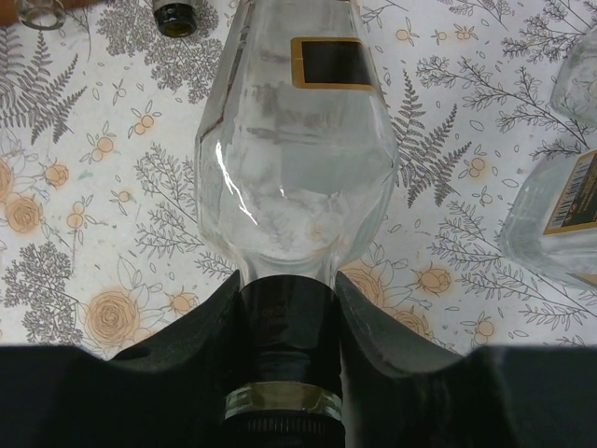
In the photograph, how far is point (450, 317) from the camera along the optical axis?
0.267m

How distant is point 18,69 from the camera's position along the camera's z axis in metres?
0.312

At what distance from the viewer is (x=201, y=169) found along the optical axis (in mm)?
132

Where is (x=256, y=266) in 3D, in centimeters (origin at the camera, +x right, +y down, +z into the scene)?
(-1.3, 1.3, 12.1)

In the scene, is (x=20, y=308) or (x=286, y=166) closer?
(x=286, y=166)

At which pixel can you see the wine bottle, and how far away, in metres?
[298,178], 0.125 metres

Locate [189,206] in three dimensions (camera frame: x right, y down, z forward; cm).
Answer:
(-7.9, -1.2, 29.0)

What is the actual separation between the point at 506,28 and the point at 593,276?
182mm

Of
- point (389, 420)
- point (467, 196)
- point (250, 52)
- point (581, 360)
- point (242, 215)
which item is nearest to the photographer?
point (581, 360)

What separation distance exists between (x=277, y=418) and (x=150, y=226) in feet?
0.751

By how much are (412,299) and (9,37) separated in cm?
36.8

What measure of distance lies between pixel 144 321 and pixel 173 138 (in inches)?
5.29

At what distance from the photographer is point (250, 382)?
9.8 centimetres

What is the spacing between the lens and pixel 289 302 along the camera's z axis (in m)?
0.110

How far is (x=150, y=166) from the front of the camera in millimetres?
295

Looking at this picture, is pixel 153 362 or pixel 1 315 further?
pixel 1 315

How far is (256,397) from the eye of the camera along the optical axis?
0.310 ft

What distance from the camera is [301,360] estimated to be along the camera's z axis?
0.101 m
